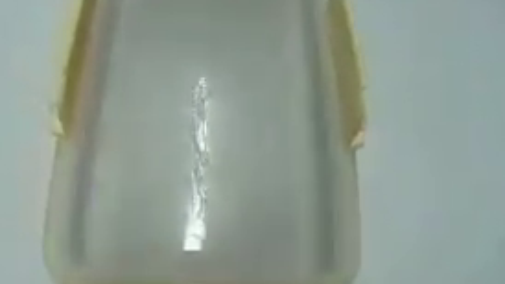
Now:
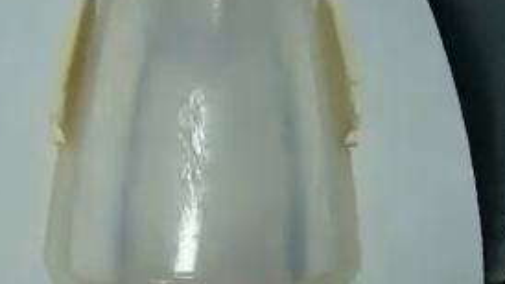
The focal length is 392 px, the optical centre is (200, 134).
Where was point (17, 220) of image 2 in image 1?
out of view
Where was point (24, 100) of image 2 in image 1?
out of view
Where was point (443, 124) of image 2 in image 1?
[495, 8]
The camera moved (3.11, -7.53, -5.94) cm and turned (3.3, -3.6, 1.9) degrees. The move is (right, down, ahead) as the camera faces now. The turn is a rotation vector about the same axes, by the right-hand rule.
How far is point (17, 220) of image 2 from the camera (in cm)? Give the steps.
Match in image 1: out of view, so can't triangulate
Depth by eye ≈ 23.7 cm
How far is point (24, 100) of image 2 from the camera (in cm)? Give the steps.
Match in image 1: out of view, so can't triangulate
Depth by eye ≈ 27.8 cm
